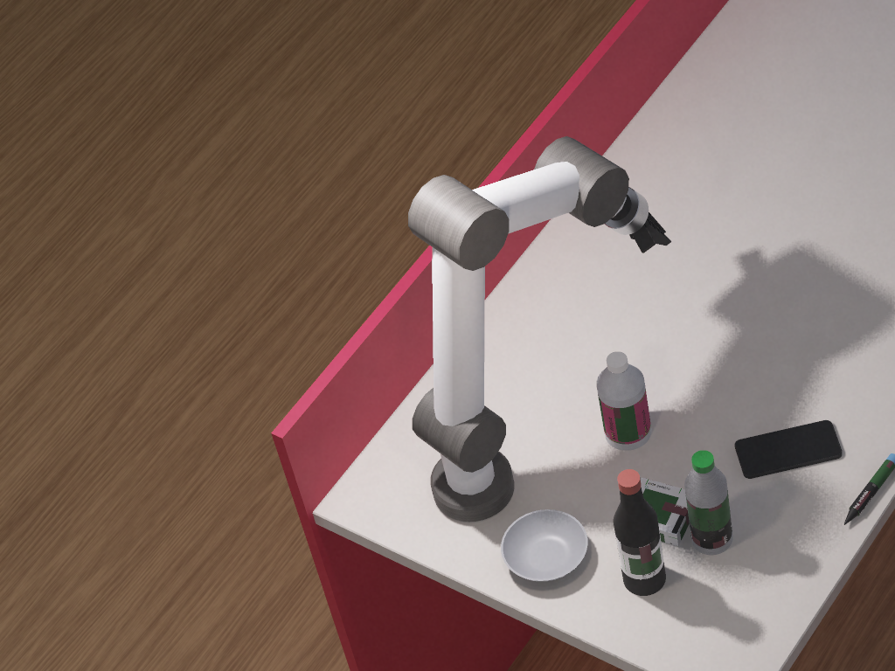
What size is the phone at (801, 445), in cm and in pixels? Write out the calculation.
Real size ~ 14.4 cm
Endpoints: (738, 460), (836, 438)
Size in the image = sqrt((836 - 738)**2 + (460 - 438)**2) = 100 px
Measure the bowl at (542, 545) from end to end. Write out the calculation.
Real size ~ 12.1 cm
Endpoints: (501, 545), (586, 545)
Size in the image = 586 - 501 = 85 px
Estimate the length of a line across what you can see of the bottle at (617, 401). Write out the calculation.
Real size ~ 6.6 cm
Endpoints: (600, 404), (646, 397)
Size in the image = sqrt((646 - 600)**2 + (404 - 397)**2) = 47 px
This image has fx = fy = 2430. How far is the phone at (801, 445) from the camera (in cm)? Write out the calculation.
Depth = focal length * real size / size in the image = 2430 * 14.4 / 100 = 349.9 cm
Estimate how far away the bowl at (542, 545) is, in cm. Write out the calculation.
Depth = focal length * real size / size in the image = 2430 * 12.1 / 85 = 345.9 cm
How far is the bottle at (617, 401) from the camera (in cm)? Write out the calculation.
Depth = focal length * real size / size in the image = 2430 * 6.6 / 47 = 341.2 cm
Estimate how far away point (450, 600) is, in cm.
405.5
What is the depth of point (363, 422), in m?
3.595
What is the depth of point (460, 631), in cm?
412.9
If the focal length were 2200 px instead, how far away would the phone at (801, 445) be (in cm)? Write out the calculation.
Depth = focal length * real size / size in the image = 2200 * 14.4 / 100 = 316.8 cm
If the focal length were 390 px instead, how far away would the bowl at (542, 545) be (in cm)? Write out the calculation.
Depth = focal length * real size / size in the image = 390 * 12.1 / 85 = 55.5 cm
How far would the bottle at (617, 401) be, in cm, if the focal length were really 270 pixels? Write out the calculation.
Depth = focal length * real size / size in the image = 270 * 6.6 / 47 = 37.9 cm
